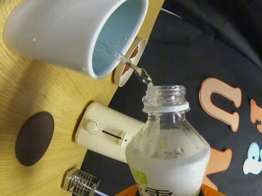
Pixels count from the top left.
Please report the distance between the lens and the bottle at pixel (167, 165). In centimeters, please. The bottle at pixel (167, 165) is at a depth of 7.4 cm.
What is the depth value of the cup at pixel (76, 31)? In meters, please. Relative to the camera, the cup at pixel (76, 31) sits at a depth of 0.058 m.
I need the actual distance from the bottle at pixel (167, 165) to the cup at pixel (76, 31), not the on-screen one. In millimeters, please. The 3D distance between the bottle at pixel (167, 165) and the cup at pixel (76, 31) comes to 86 mm.
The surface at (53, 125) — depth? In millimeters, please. The range from the camera to the surface at (53, 125) is 195 mm.
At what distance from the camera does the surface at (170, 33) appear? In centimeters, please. The distance between the lens and the surface at (170, 33) is 79.6 cm.
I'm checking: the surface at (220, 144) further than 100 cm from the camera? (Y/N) N
